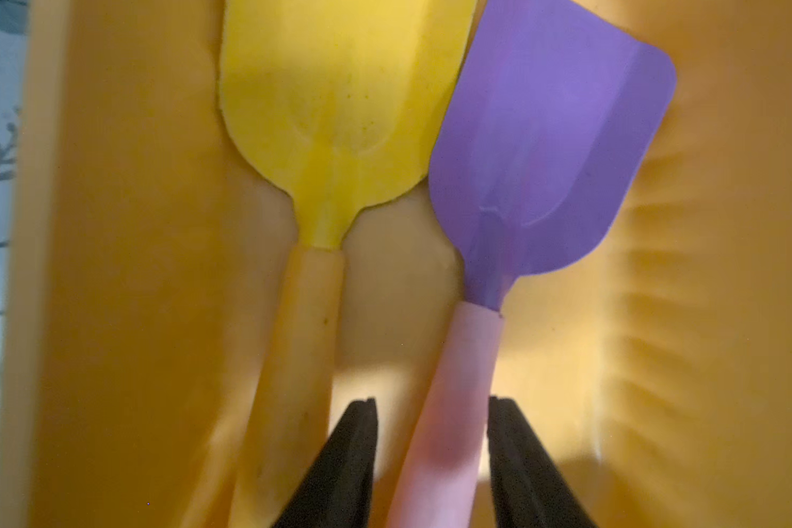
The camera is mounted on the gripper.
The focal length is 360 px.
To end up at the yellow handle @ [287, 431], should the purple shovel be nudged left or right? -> Left.
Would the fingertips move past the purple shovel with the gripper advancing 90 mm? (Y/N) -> Y.
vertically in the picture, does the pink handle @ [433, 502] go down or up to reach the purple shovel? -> Up.
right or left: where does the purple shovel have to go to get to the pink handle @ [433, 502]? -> Left.
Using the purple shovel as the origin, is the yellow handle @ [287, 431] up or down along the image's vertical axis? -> Down.
